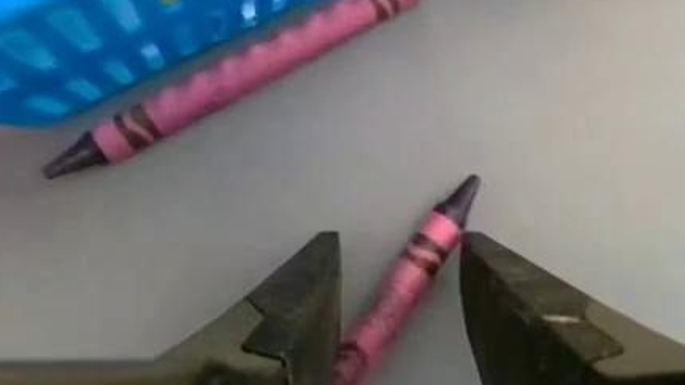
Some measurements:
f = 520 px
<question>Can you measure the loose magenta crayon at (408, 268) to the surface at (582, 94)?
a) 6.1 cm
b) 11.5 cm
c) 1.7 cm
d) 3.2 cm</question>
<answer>a)</answer>
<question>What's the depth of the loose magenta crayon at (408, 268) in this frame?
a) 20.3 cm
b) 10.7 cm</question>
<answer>b)</answer>
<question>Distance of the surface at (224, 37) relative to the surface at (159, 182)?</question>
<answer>3.4 cm</answer>
